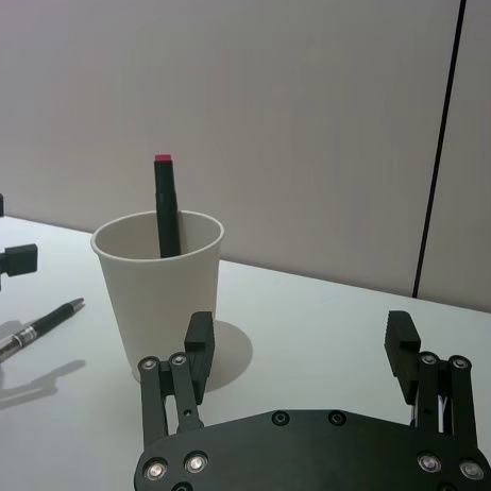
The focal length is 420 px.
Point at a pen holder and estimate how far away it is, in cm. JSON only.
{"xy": [161, 289], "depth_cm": 26.0}
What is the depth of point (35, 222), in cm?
59.6
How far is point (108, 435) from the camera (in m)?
0.267
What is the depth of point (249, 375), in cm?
32.1
